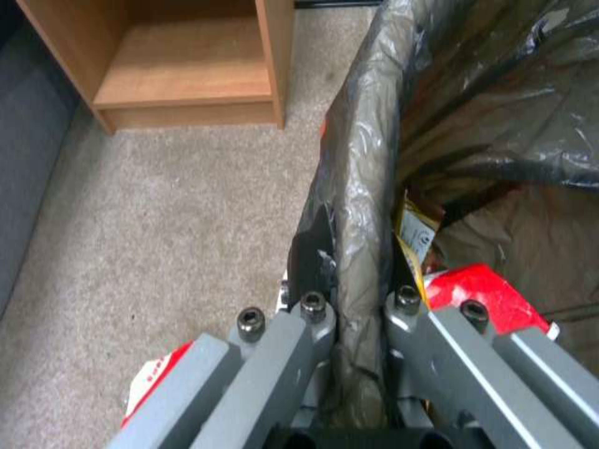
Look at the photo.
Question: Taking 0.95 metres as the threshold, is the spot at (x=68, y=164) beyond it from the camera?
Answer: No.

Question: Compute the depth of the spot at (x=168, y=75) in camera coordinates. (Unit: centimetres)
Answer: ~63.4 centimetres.

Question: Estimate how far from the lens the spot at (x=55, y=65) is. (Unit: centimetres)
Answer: ~66.2 centimetres.

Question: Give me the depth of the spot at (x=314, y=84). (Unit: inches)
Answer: ~26.7 inches.

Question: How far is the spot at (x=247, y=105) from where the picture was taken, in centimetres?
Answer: ~61.8 centimetres.

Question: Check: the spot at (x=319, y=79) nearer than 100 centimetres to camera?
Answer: Yes.

